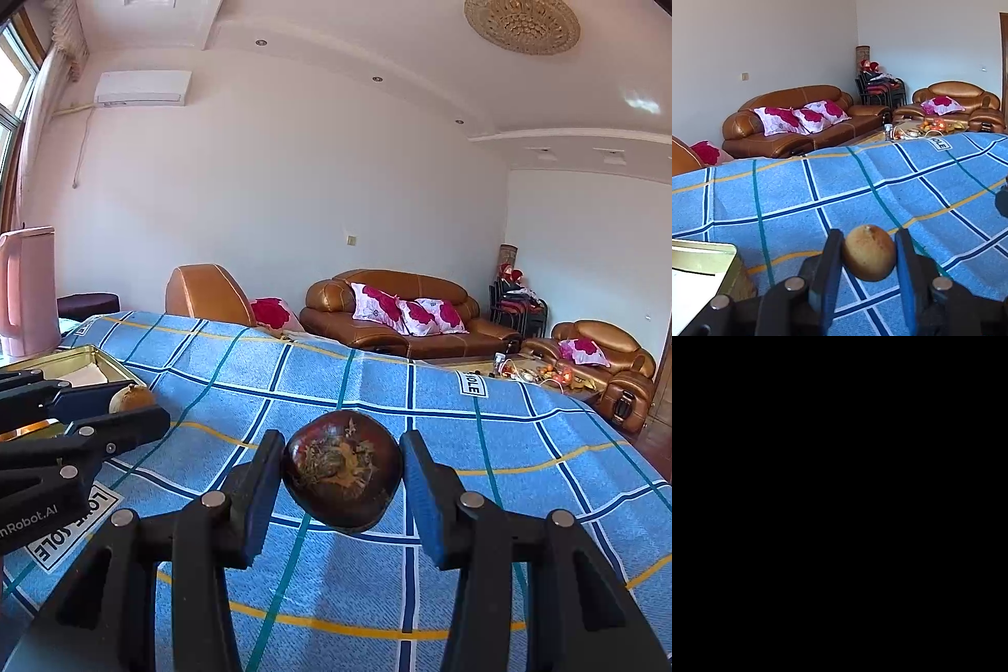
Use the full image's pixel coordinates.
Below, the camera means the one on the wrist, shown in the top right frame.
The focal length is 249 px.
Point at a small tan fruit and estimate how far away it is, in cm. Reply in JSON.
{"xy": [869, 252], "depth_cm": 10.0}
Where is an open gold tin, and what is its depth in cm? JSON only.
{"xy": [672, 247], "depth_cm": 19.3}
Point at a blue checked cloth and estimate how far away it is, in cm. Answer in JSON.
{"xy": [802, 196], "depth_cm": 31.4}
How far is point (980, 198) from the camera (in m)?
0.323
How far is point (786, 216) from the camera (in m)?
0.294
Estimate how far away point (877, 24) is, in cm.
390.5
